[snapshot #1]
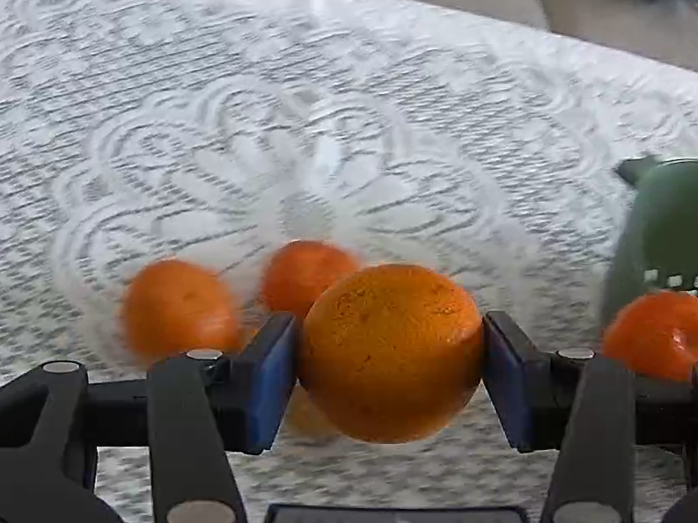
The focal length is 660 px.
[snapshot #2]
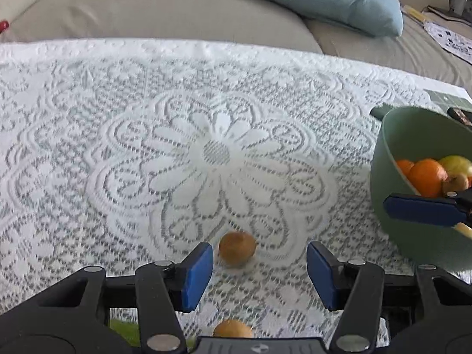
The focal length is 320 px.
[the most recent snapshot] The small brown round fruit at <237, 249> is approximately 2.8 cm in width.
